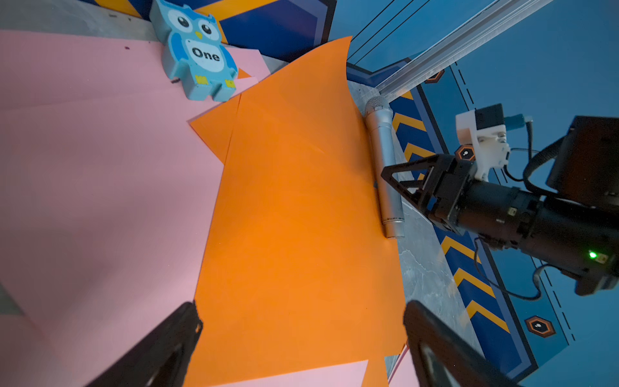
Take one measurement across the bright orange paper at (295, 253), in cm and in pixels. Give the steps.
Physical size ~ 30.9 cm
Endpoints: (295, 61), (295, 371)
Size in pixels = 371 - 61 = 310 px
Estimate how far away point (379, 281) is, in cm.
28.0
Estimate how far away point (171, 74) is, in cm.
16.1
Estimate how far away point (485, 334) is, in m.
0.550
